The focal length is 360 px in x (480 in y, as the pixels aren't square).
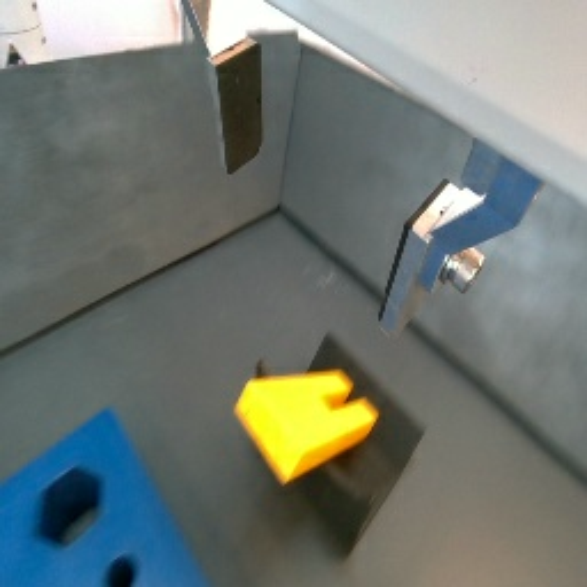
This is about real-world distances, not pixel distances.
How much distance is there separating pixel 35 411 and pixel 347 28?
377mm

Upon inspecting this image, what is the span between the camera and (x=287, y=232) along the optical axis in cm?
54.5

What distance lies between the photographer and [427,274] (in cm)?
10.6

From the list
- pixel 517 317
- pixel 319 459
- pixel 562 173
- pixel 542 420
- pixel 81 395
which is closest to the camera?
pixel 562 173

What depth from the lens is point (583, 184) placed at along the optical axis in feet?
0.194

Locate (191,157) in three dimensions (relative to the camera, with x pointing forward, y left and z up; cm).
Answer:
(48.6, 12.9, 14.2)

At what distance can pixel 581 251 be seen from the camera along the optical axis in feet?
1.265

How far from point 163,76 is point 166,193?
4.63 inches

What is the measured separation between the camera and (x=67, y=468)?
257 mm

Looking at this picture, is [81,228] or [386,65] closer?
[386,65]

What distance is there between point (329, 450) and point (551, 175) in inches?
8.82

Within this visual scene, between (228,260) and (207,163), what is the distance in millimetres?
106

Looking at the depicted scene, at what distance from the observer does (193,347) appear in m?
0.399

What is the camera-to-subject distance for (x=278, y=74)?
57.8cm

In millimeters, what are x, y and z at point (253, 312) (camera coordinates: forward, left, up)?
(441, 41, -15)

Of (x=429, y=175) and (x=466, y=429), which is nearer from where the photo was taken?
(x=466, y=429)

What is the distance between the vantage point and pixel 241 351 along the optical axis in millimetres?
403

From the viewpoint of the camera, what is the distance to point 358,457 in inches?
13.23

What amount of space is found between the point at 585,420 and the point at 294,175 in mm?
429

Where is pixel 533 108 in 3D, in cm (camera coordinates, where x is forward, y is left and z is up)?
(6.0, -4.2, 2.4)

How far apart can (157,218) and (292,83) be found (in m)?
0.293

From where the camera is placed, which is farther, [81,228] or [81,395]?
[81,228]

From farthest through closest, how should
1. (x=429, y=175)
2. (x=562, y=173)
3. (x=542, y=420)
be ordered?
1. (x=429, y=175)
2. (x=542, y=420)
3. (x=562, y=173)
